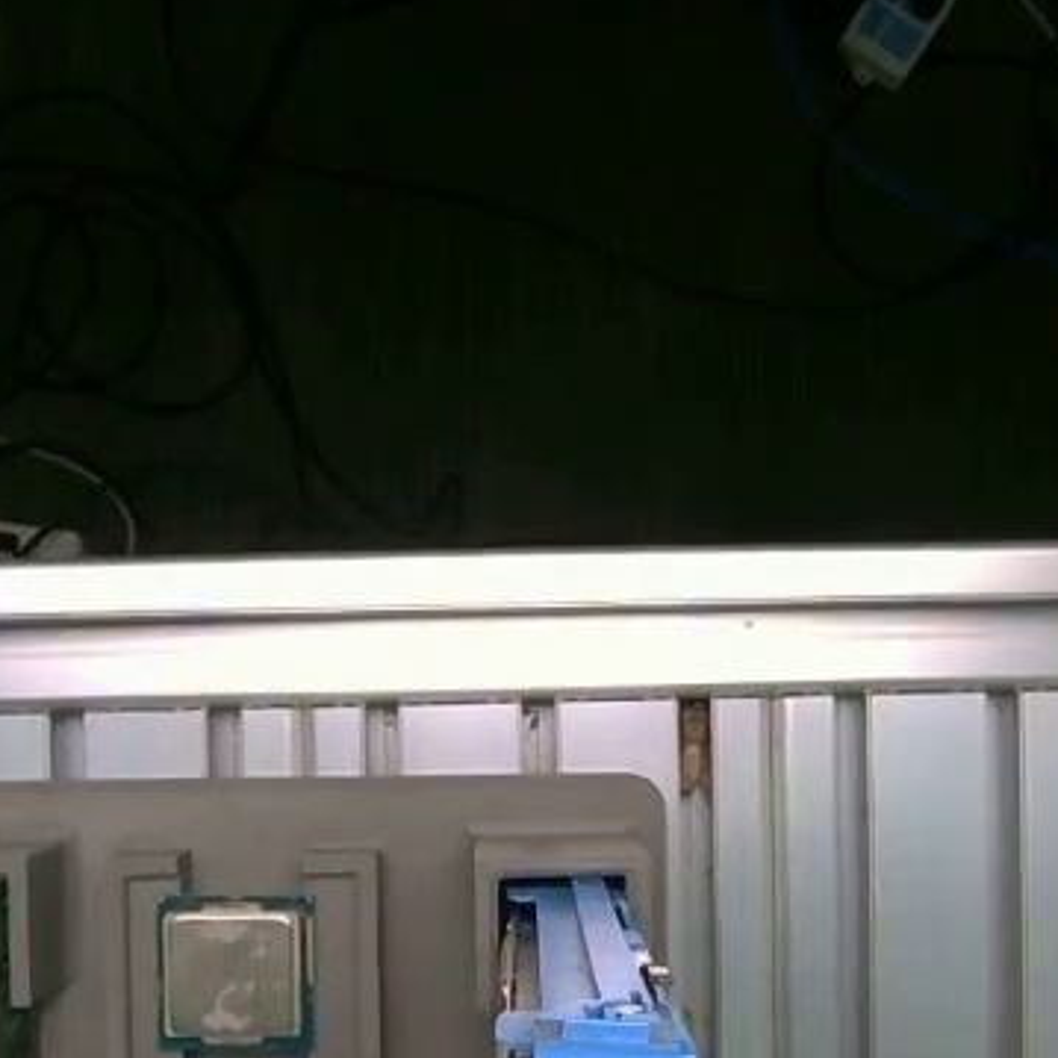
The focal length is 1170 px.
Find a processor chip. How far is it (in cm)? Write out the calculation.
Location: (237, 974)
Edges: (157, 974), (310, 974)
Apparent span = 310 − 157 = 153 px
Physical span ≈ 3.6 cm
Distance = focal length × physical span / apparent span = 1170 × 3.6 / 153 = 27.5 cm
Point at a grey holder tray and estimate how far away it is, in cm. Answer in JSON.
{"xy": [399, 829], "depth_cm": 28.7}
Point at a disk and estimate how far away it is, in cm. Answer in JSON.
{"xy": [593, 994], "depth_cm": 16.8}
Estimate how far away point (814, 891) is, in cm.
30.2
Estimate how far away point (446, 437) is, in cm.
113.8
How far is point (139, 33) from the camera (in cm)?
112.6
